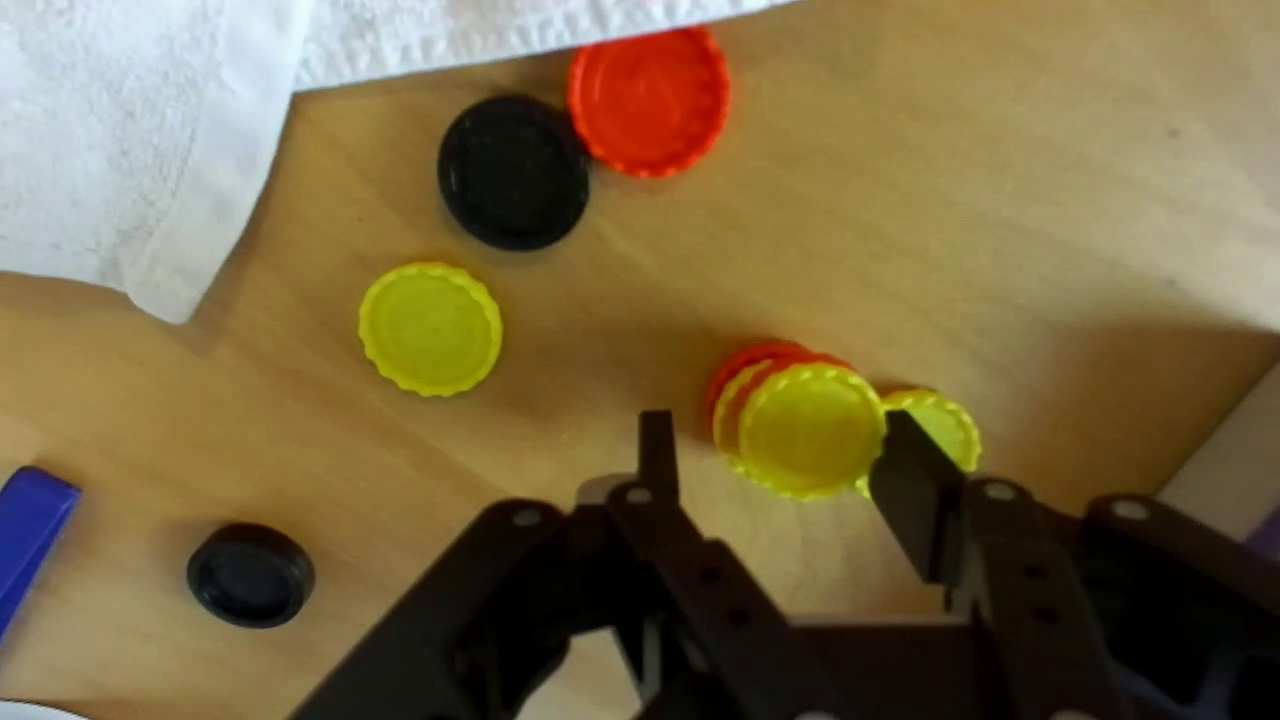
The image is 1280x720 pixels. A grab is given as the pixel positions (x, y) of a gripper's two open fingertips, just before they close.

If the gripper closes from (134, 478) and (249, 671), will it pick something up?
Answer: No

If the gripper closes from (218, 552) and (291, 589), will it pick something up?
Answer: No

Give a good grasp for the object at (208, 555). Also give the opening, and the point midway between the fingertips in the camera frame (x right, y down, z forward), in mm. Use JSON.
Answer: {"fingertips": [[163, 520], [340, 619]], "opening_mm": 54, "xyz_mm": [-108, 57, 202]}

